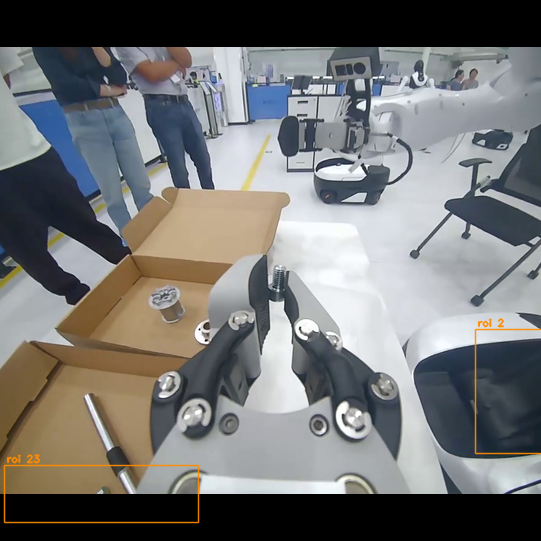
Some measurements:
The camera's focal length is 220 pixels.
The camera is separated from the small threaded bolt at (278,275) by 12.9 cm.
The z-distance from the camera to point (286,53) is 479.7 cm.
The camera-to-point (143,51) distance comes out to 101.7 cm.
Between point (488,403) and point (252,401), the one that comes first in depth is point (252,401).
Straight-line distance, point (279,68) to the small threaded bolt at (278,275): 683.4 cm.
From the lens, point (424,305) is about 119.6 cm away.
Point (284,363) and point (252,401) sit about 7.8 cm from each other.
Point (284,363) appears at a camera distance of 36.2 cm.
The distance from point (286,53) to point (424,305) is 634.1 cm.
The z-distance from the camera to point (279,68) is 498.7 cm.
